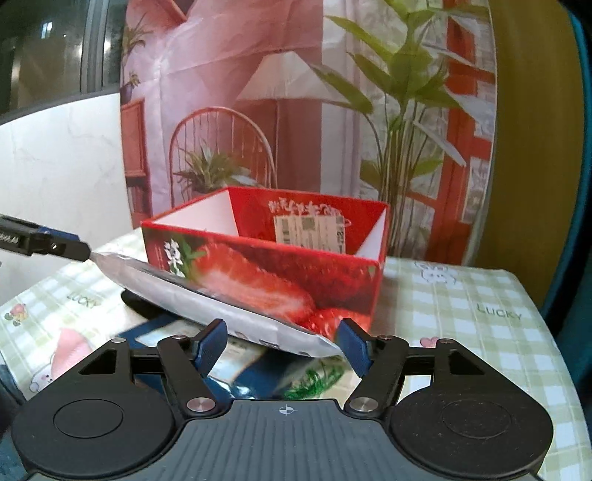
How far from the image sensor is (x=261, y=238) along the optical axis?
0.525 m

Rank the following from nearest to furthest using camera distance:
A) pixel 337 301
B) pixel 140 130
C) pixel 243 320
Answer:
pixel 243 320, pixel 337 301, pixel 140 130

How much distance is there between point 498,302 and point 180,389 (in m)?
0.498

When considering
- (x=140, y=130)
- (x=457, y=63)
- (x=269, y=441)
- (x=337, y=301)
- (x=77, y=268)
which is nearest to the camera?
(x=269, y=441)

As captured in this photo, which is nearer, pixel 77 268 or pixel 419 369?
pixel 419 369

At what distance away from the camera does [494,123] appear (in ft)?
1.259

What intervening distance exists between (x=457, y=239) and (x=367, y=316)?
0.426m

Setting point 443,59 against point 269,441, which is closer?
point 269,441

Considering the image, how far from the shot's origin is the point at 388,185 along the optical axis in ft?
1.900

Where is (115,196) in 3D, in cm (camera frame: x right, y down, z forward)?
(-77.2, -28.3, 107.9)

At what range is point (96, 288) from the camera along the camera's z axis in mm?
413

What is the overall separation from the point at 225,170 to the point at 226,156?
0.040 m

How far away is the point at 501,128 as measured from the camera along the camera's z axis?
1.256ft

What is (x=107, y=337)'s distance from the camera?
30.9cm

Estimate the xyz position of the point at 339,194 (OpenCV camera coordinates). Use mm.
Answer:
(132, -153, 639)

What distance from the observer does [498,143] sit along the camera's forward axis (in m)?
0.400

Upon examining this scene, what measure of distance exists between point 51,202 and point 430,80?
1.391m

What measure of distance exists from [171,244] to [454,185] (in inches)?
21.45

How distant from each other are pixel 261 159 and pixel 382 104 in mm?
319

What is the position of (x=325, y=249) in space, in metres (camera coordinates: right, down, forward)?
(0.072, -0.016, 0.482)

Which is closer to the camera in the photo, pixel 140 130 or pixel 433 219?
pixel 433 219

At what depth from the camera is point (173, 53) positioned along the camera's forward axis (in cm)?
64.4

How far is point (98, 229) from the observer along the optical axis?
3.512 feet
